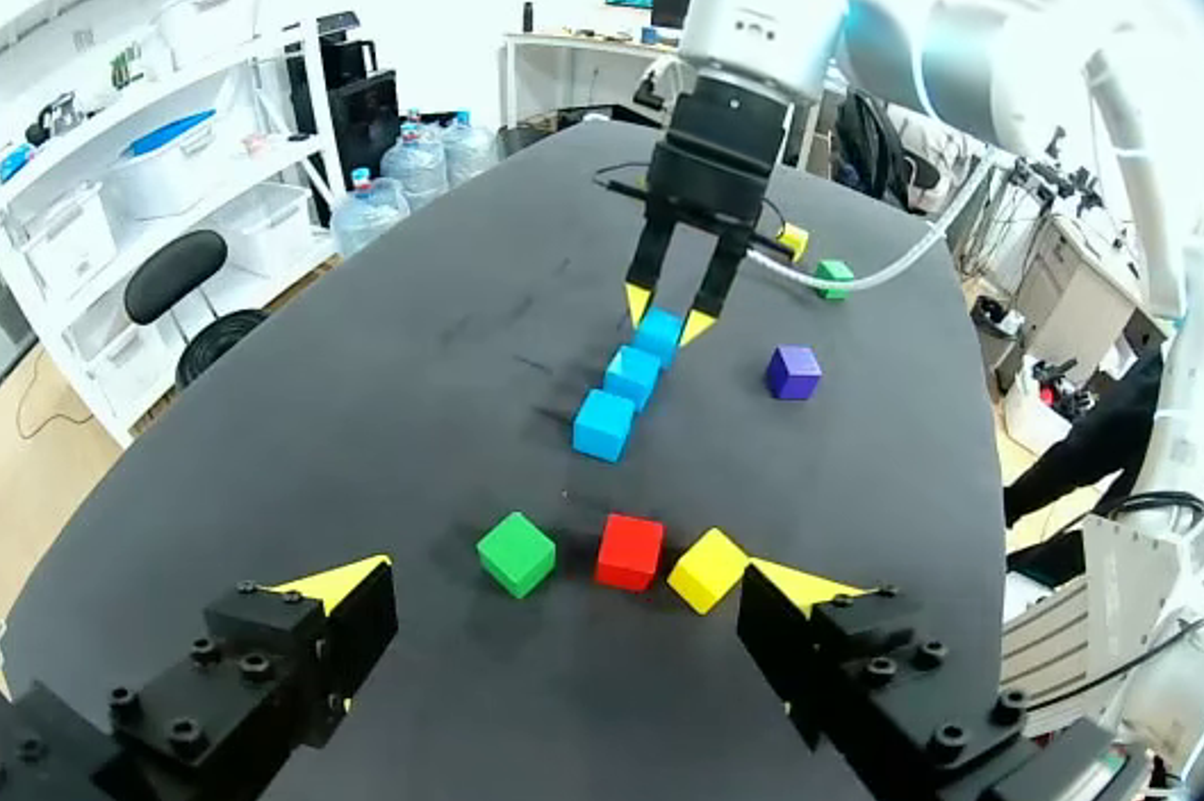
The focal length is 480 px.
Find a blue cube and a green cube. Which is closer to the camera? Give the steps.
Blue cube: pixel (602, 424), depth ≈ 29.0 cm
Green cube: pixel (515, 551), depth ≈ 23.3 cm
Depths: 23.3 < 29.0
Closer: green cube
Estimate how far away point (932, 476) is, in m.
0.294
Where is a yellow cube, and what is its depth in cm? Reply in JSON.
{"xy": [713, 563], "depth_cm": 22.9}
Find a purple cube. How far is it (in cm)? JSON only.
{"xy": [795, 369], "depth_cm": 32.6}
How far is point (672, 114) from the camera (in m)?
0.252
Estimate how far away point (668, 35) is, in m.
2.190
